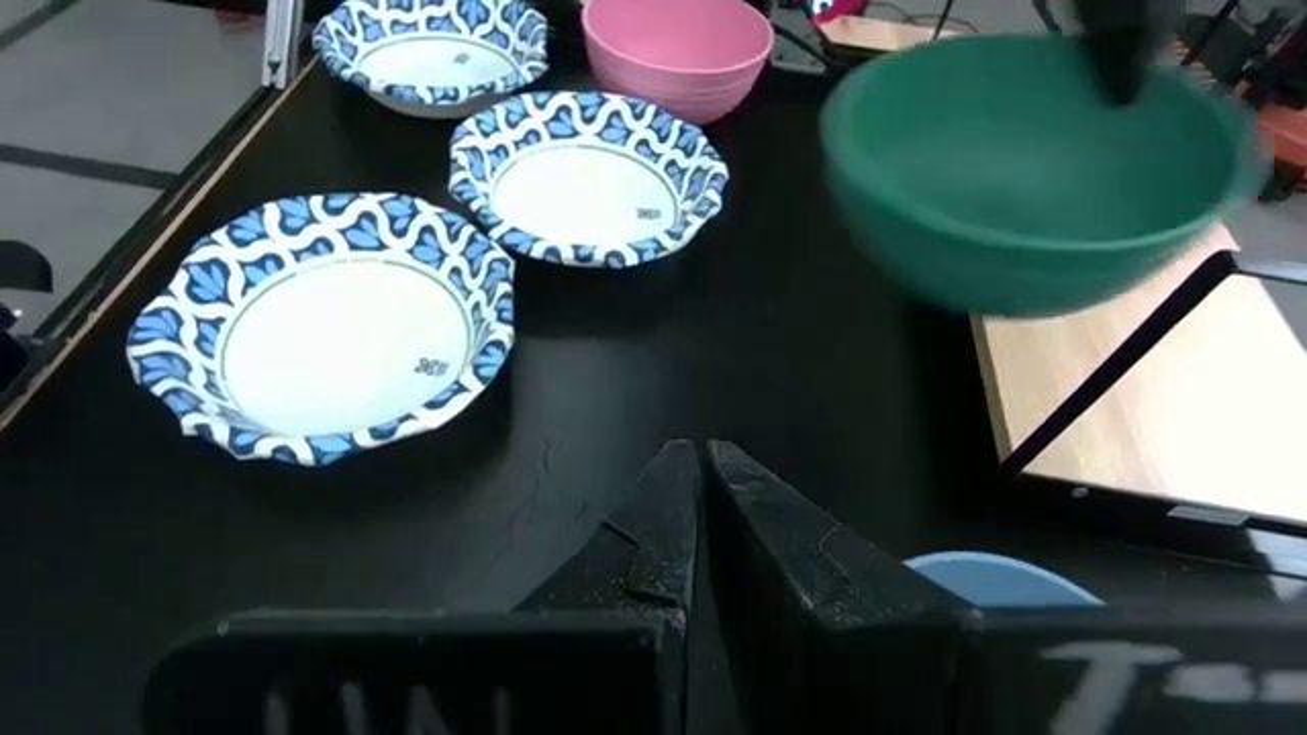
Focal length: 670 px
How wide does the white blue-patterned scalloped bowl at pixel x=319, y=339 measure? A rough figure will do.

18 cm

Tell me: the green bowl at pixel x=1024, y=192 or the white blue-patterned scalloped bowl at pixel x=319, y=339, which is nearer the camera?

The green bowl is nearer.

